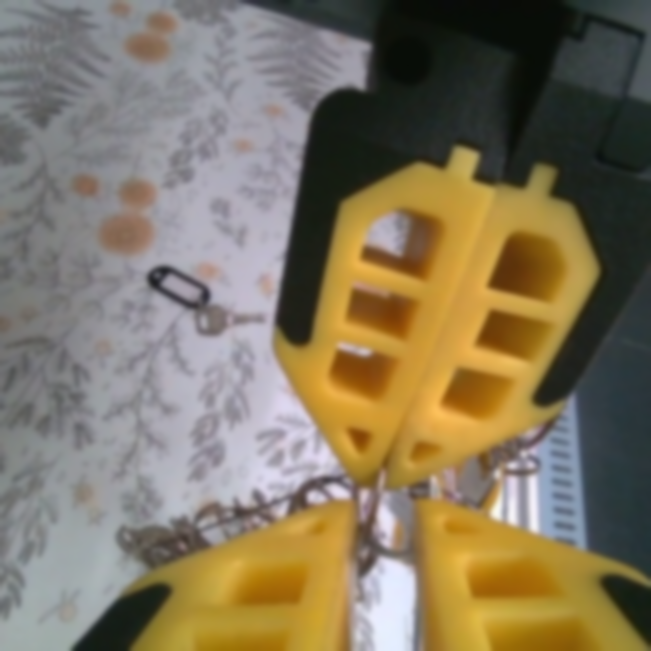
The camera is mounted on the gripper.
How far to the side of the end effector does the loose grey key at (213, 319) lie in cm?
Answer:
left: 12.4 cm
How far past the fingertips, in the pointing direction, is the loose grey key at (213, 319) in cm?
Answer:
28.7 cm
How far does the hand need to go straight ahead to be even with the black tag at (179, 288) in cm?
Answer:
29.9 cm
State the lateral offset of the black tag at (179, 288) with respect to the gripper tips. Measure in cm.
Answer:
left: 15.1 cm
